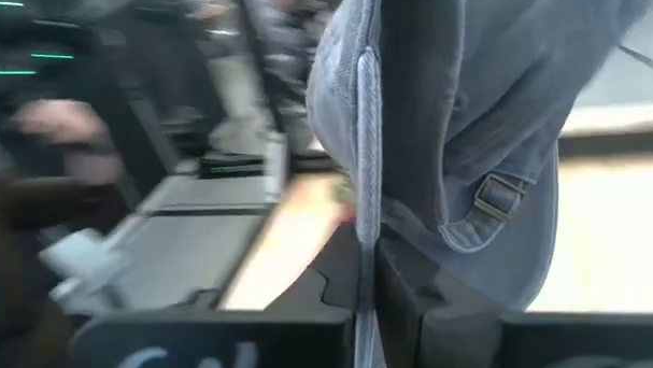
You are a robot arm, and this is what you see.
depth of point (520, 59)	12.9 cm
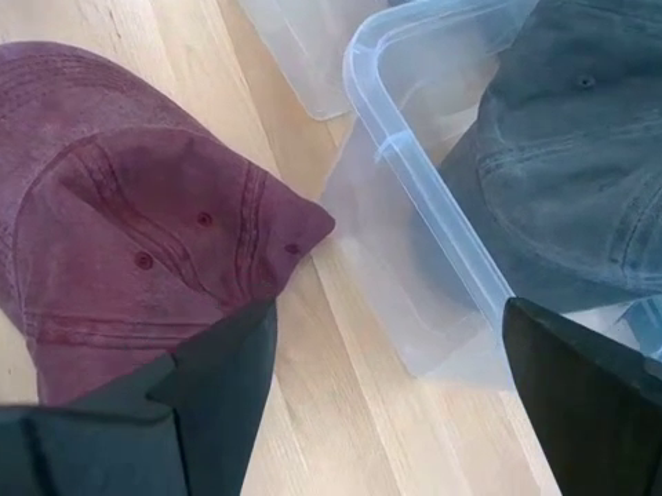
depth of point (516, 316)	9.7 cm
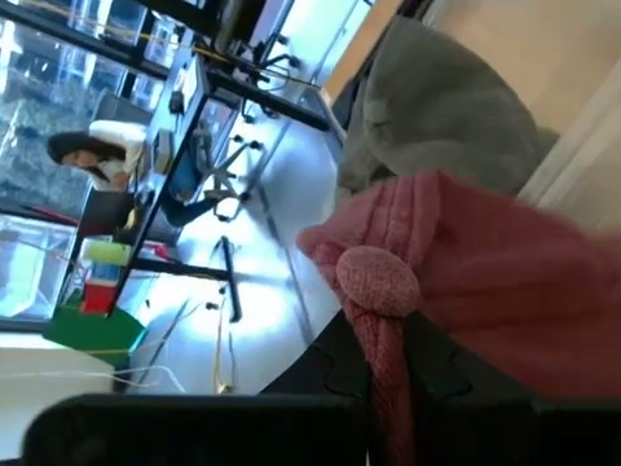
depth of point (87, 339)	432.8 cm
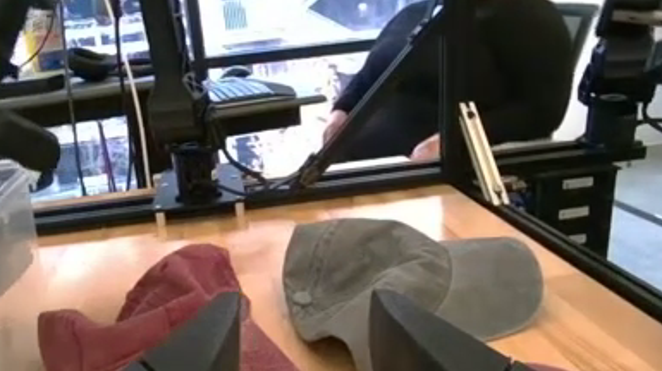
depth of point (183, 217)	72.6 cm
